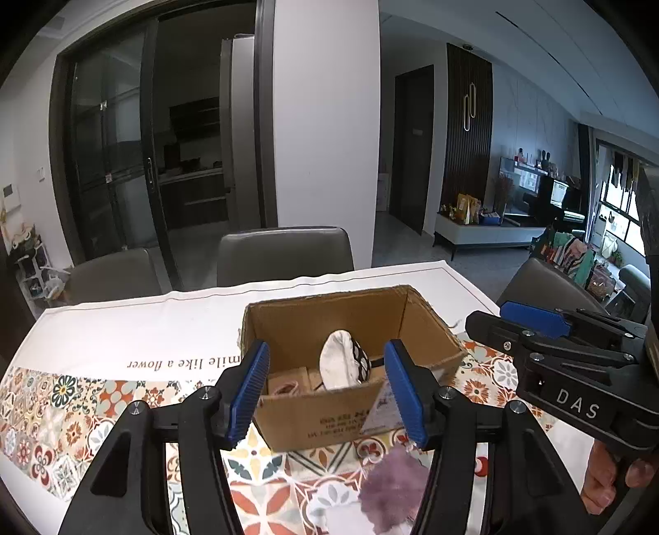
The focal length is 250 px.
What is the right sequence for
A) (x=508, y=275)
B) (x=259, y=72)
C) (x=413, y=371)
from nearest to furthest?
(x=413, y=371) → (x=259, y=72) → (x=508, y=275)

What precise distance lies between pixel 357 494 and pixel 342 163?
4.593 ft

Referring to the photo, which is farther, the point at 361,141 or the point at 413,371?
the point at 361,141

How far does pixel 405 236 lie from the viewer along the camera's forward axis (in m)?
2.856

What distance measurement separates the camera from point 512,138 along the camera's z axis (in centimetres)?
207.9

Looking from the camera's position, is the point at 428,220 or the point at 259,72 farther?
the point at 428,220

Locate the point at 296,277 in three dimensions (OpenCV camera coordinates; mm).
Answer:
(-77, -5, 654)

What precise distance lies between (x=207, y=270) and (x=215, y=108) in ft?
7.101

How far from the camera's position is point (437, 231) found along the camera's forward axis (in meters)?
2.485

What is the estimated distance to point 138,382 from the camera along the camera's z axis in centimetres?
34.4

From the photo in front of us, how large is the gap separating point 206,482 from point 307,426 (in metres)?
0.222

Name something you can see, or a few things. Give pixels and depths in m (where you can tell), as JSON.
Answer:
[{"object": "mauve fuzzy cloth", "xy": [396, 482], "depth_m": 0.228}, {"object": "patterned tablecloth", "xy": [82, 395]}, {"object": "cardboard box", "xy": [312, 422], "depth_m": 0.232}, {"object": "small pink band", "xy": [284, 387]}]

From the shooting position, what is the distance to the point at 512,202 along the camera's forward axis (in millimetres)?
2477

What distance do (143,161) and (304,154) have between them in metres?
0.965

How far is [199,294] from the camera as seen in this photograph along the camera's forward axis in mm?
592

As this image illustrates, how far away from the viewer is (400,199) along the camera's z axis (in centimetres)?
329.7

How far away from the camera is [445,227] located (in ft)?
7.604

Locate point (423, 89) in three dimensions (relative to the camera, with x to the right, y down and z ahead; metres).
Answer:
(1.112, -2.190, 2.150)
